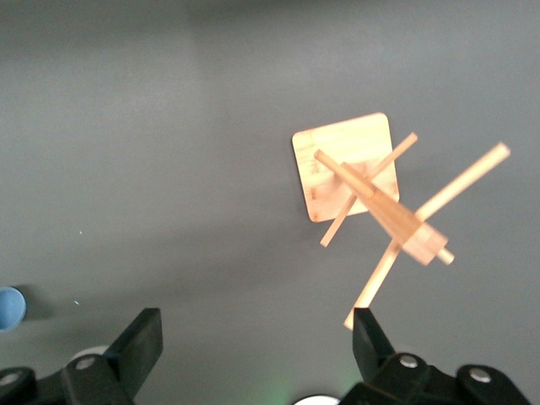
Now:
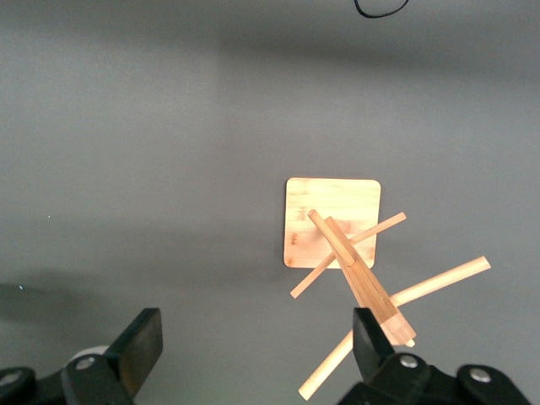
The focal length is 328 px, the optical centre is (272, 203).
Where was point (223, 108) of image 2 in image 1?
[210, 82]
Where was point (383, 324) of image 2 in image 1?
[410, 239]
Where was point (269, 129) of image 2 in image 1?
[261, 91]
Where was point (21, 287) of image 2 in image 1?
[76, 302]
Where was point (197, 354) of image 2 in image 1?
[250, 326]
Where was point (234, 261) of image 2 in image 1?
[261, 229]
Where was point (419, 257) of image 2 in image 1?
[445, 180]
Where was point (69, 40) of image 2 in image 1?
[47, 58]
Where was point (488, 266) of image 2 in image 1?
[508, 152]
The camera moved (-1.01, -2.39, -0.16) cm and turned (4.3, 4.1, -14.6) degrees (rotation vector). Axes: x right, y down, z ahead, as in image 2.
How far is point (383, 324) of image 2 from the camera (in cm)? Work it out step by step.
Match in image 1: (410, 239)
Lens distortion: small
Without the rotation = (410, 239) rotated by (-4.3, -4.1, 14.6) degrees = (369, 293)
Shift in y = 293 - 324 = -31 px
Pixels from centre = 293 - 203 = 90 px
Depth = (focal length * move down - pixels from centre * move ahead) / shift = (328 * (-2.39) - 90 * (-0.16)) / (-31) = (-783.92 - (-14.4)) / (-31) = -769.52 / (-31) = 24.8 cm
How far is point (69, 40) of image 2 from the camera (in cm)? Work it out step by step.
Match in image 1: (47, 58)
Lens distortion: small
Without the rotation = (47, 58) rotated by (-4.3, -4.1, 14.6) degrees = (62, 25)
Shift in y = 25 - 40 = -15 px
Pixels from centre = 25 - 203 = -178 px
Depth = (focal length * move down - pixels from centre * move ahead) / shift = (328 * (-2.39) - (-178) * (-0.16)) / (-15) = (-783.92 - 28.48) / (-15) = -812.4 / (-15) = 54.2 cm
